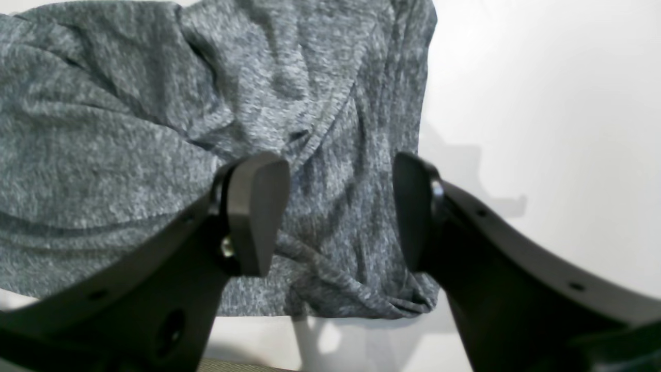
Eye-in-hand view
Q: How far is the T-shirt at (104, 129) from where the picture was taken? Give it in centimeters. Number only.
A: 17.0
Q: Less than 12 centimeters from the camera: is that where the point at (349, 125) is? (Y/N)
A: N.
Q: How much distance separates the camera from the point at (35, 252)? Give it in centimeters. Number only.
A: 17.5
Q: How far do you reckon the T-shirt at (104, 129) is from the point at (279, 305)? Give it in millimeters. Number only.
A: 156
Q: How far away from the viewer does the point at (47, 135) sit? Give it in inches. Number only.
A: 6.8
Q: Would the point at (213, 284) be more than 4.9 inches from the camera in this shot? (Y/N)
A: N.
